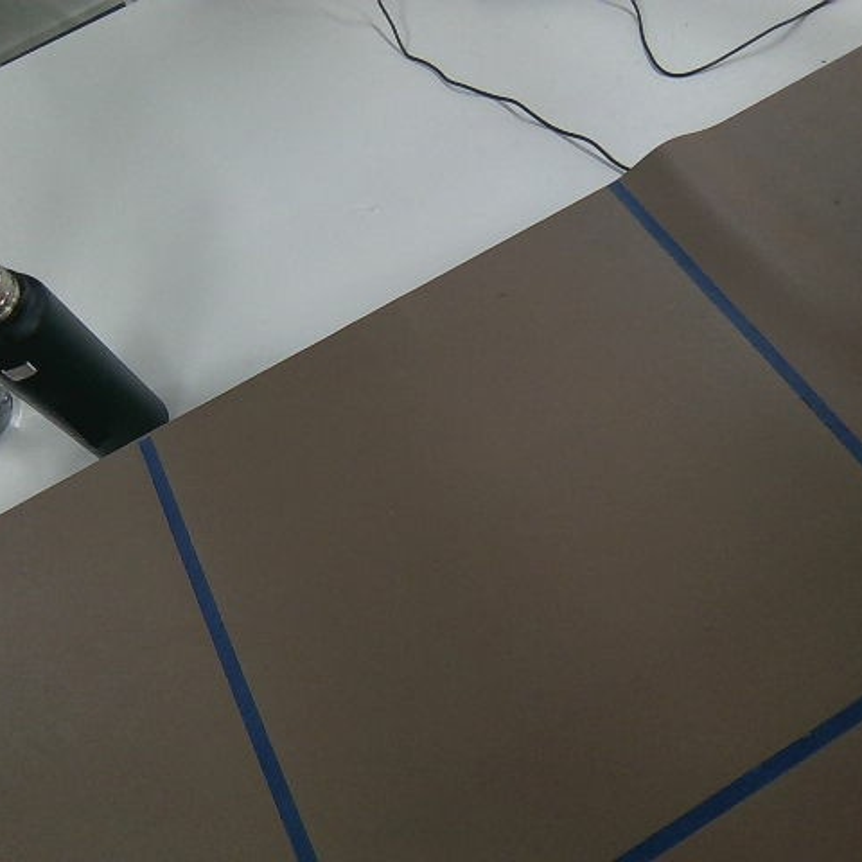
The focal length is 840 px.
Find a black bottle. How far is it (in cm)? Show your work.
Location: (4, 315)
Edges: (9, 386), (67, 311)
Size in pixels = sqrt((67 - 9)^2 + (386 - 311)^2) = 95 px
Real size ≈ 6.5 cm
Distance = focal length * real size / size in pixels = 840 * 6.5 / 95 = 57.5 cm
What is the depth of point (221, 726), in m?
0.497
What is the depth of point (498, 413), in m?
0.569
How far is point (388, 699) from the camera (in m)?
0.491
